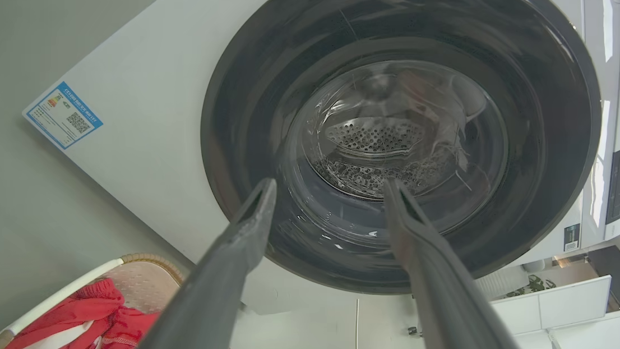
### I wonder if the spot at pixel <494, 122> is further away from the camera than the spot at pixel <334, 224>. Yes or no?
No

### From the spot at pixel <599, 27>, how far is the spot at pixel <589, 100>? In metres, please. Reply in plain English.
My estimate is 0.077 metres.

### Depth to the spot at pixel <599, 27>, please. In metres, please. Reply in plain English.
It's about 0.251 metres away.

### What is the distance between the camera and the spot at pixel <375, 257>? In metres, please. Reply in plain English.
Around 0.467 metres.

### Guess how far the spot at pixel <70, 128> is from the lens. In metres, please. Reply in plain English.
The spot at pixel <70, 128> sits about 0.405 metres away.

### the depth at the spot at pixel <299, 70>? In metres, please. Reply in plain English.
Maybe 0.313 metres.

